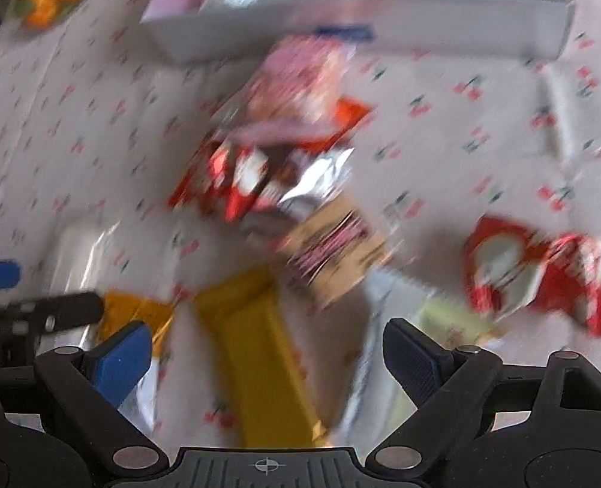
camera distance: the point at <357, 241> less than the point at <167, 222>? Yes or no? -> yes
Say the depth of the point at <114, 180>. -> Looks like 10.5 inches.
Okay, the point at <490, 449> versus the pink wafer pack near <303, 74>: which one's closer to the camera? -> Going with the point at <490, 449>.
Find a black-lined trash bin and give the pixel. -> I don't see any black-lined trash bin in this image.
